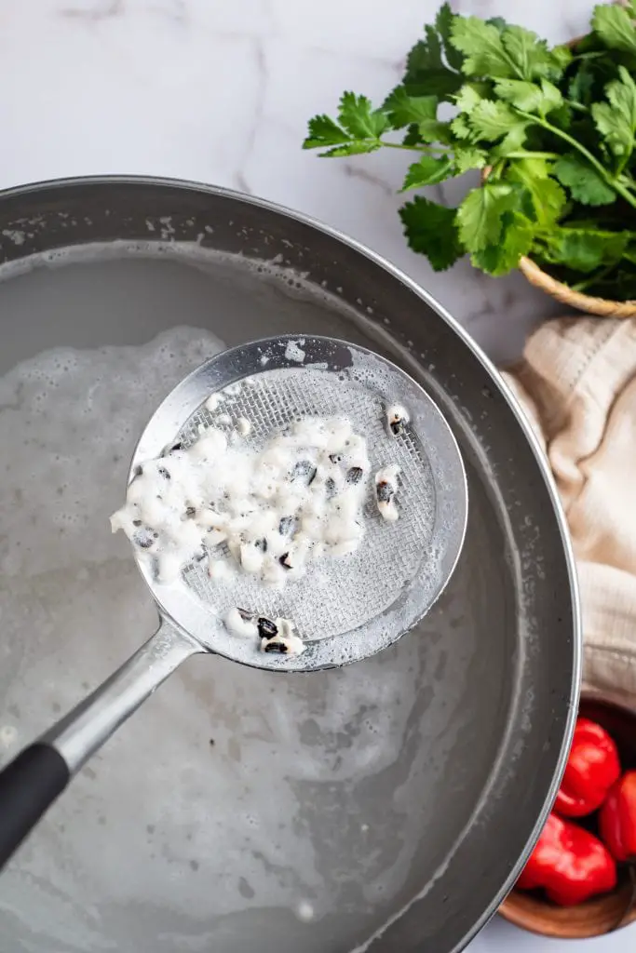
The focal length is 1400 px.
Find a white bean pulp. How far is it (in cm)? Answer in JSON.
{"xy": [253, 509], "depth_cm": 47.2}
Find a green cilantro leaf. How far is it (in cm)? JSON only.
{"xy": [434, 62], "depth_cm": 54.3}
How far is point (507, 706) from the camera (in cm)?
53.1
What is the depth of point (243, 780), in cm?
53.4
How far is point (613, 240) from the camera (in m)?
0.530
